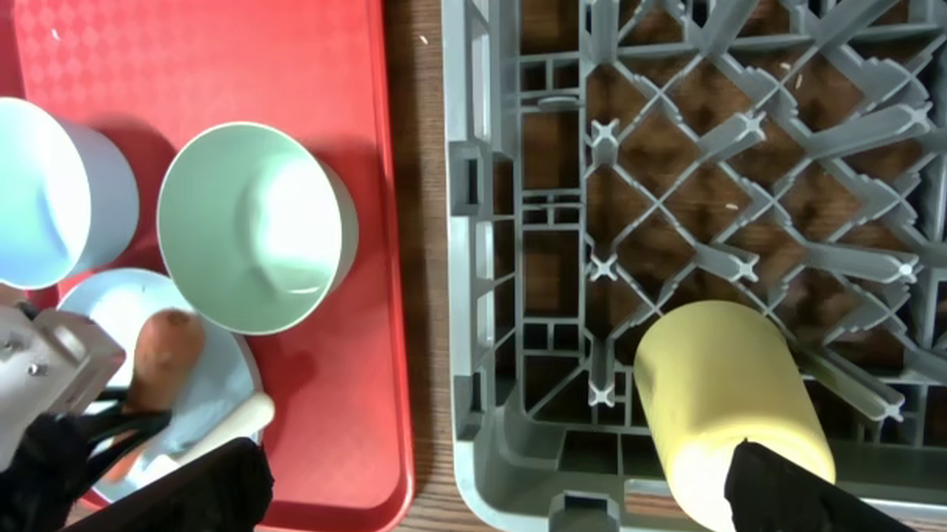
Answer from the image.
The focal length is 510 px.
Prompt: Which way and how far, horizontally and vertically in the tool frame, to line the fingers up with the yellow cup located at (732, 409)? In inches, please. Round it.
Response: You'd move 3 inches to the right and 2 inches down.

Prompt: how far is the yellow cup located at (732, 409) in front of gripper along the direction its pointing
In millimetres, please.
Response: That'd be 75 millimetres.

